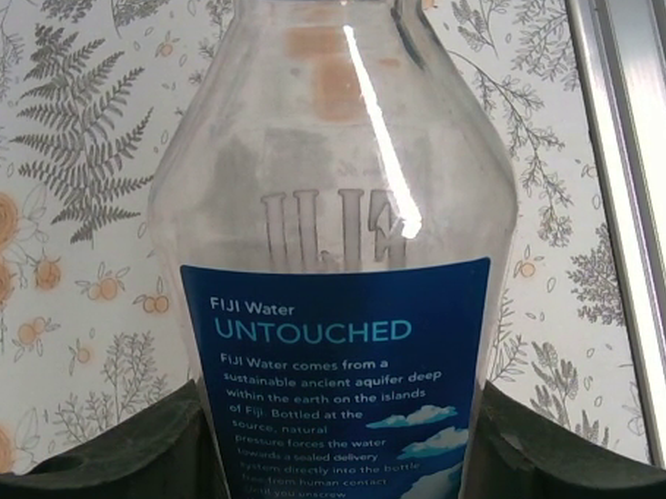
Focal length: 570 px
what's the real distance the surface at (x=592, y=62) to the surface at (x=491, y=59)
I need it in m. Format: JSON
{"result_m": 0.055}
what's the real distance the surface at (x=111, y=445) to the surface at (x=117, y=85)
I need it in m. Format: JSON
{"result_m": 0.340}
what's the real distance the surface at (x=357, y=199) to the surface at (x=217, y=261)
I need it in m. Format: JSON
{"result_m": 0.020}
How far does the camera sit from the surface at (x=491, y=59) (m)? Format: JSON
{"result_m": 0.333}
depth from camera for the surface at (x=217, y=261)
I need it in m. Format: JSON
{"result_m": 0.074}
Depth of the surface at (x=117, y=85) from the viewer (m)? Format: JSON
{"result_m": 0.377}
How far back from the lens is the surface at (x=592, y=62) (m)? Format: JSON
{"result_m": 0.322}
